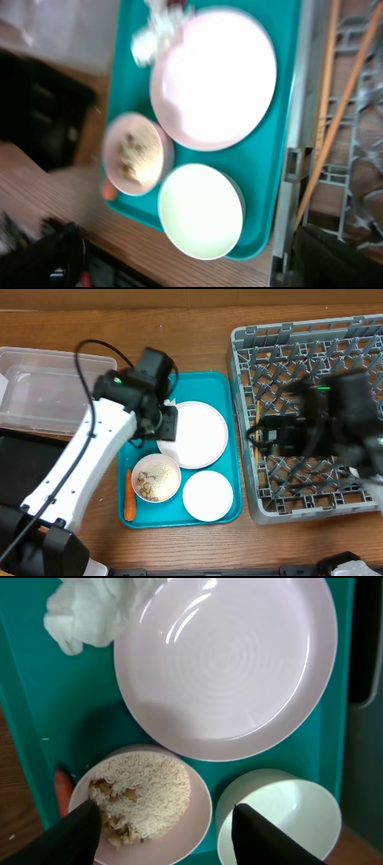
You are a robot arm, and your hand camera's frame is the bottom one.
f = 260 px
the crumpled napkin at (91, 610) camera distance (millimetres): 175
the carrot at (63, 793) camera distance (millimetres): 227
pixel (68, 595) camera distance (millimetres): 169
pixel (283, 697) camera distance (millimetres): 252
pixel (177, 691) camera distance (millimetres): 232
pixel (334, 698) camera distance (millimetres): 262
